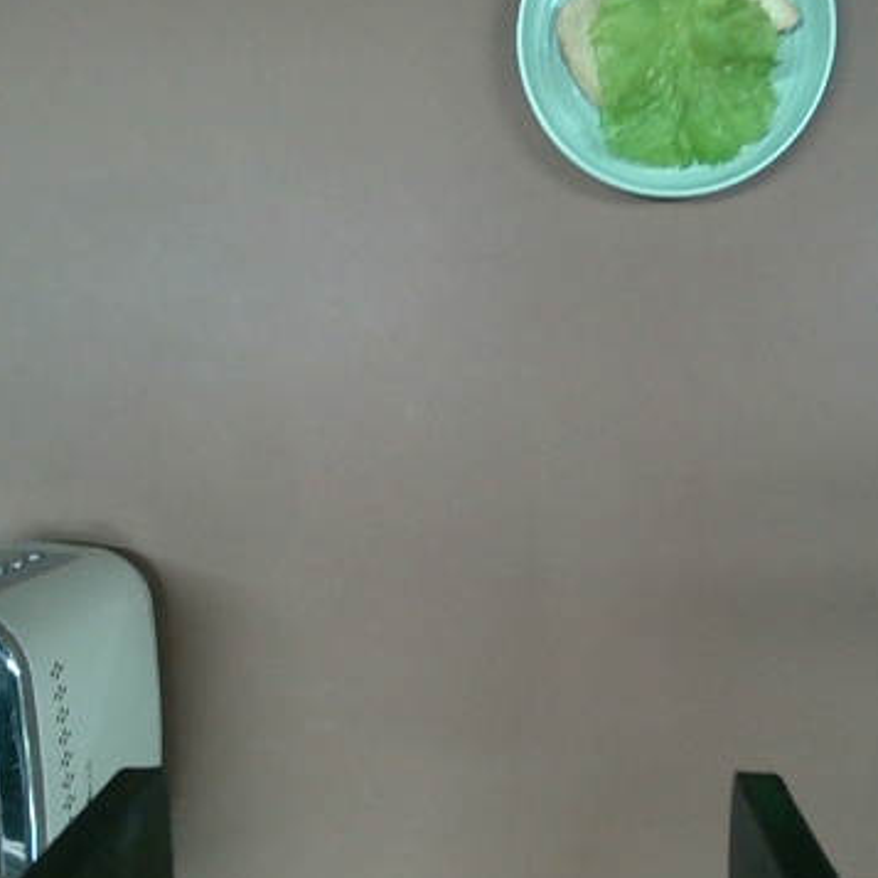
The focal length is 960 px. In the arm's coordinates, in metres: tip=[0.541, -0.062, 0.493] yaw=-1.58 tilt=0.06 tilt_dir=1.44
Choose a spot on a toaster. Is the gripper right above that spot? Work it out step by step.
Toaster: at (6, 650)
Going straight down, the gripper lands at: (536, 505)
Offset right in the picture: about -0.274 m
Offset up in the picture: about -0.056 m
Picture right, in the arm's axes = (cos(yaw), sin(yaw)) = (cos(-1.58), sin(-1.58)) = (-0.009, -1.000)
Picture up, in the arm's axes = (-sin(yaw), cos(yaw)) = (1.000, -0.009)
Move = offset right * picture right + offset up * picture up = -0.274 * (-0.009, -1.000) + (-0.056) * (1.000, -0.009) = (-0.054, 0.275) m
Target = tip + move = (0.541, -0.062) + (-0.054, 0.275) = (0.487, 0.213) m
Distance to move = sqrt((-0.054)^2 + 0.275^2) = 0.280 m
Lined up (within 0.02 m)? 0.280 >= 0.02, so no
